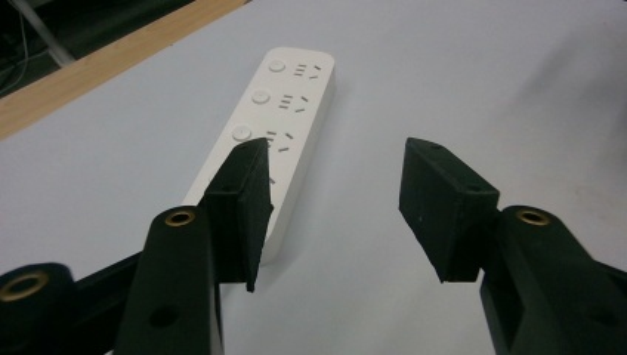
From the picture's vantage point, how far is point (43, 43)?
59.89 inches

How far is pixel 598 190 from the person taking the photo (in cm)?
24.5

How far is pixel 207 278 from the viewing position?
5.8cm

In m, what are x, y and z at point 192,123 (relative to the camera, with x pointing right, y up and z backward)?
(-0.114, 0.051, -0.303)

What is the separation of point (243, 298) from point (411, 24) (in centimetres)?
35.2

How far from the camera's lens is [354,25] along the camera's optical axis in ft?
1.25

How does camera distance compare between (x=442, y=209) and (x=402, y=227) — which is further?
(x=402, y=227)

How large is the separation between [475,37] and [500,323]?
0.38 metres

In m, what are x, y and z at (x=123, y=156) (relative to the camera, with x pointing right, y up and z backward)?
(-0.170, 0.019, -0.285)

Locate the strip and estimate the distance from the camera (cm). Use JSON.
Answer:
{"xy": [277, 126], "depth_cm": 25.5}

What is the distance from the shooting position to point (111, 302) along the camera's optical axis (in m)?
0.07

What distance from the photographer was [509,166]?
0.26 m

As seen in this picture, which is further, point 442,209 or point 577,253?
point 442,209

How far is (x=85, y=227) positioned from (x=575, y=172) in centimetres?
39.0

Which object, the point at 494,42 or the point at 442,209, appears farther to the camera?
the point at 494,42

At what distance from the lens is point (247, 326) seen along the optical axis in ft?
0.67

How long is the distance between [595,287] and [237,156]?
3.46 inches

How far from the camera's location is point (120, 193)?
263 millimetres
